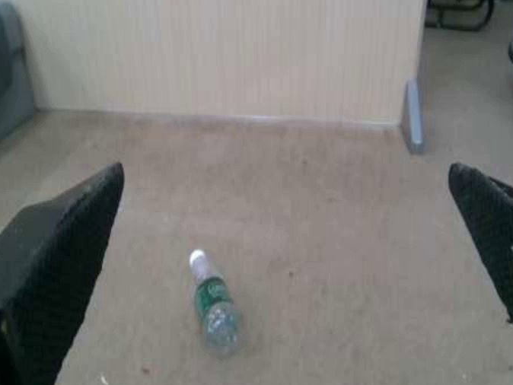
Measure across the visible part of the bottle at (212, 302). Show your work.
Actual size ≈ 5.3 cm
Opposite edges: (195, 307), (230, 297)
Size in pixels = √((230 - 195)² + (307 - 297)²) = 36 px
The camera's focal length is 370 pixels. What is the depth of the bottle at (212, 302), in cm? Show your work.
Distance from the camera = focal length · actual size / size in pixels = 370 · 5.3 / 36 = 54.5 cm
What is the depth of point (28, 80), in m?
1.24
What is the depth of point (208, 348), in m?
0.58
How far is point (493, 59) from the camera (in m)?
1.57
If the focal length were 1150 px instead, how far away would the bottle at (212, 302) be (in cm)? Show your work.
Distance from the camera = focal length · actual size / size in pixels = 1150 · 5.3 / 36 = 169.3 cm
